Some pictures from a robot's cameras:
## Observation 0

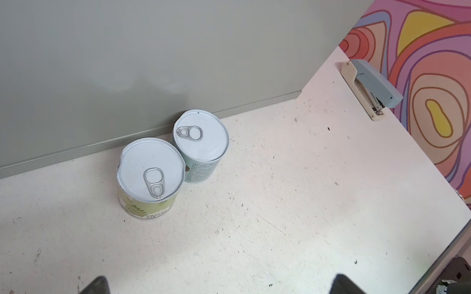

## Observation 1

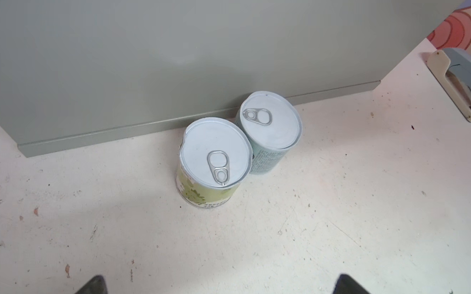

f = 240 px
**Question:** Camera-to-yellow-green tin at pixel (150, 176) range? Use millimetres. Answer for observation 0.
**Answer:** 257

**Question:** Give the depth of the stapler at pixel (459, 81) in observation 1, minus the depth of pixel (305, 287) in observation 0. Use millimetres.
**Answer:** 181

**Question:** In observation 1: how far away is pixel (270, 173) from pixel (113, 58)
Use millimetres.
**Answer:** 215

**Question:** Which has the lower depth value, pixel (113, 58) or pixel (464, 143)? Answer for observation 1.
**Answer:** pixel (113, 58)

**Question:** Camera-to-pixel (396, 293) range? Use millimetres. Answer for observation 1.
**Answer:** 287

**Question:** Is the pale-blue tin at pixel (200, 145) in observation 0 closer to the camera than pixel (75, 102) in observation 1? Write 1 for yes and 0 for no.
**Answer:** 0

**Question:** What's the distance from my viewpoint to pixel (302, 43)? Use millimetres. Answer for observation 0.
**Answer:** 356

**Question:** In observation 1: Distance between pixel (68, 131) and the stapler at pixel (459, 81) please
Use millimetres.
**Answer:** 680

